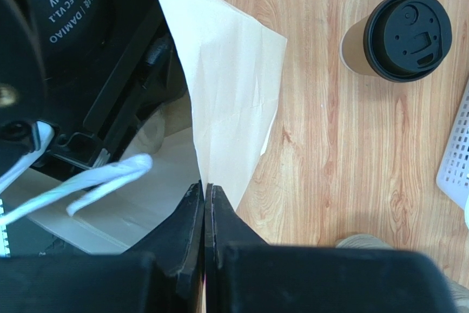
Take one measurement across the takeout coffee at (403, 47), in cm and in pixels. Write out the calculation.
True size ≈ 8.5 cm
Endpoints: (373, 10), (426, 75)
Apparent size = √((426 - 373)² + (75 - 10)²) = 84 px
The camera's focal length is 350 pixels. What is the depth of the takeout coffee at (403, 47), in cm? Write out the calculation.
Distance from the camera = focal length × true size / apparent size = 350 × 8.5 / 84 = 35.4 cm
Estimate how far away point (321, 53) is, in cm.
43.8
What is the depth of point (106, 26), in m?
0.13
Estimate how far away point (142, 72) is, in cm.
15.0
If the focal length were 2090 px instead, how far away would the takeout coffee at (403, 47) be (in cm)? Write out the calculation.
Distance from the camera = focal length × true size / apparent size = 2090 × 8.5 / 84 = 211.5 cm
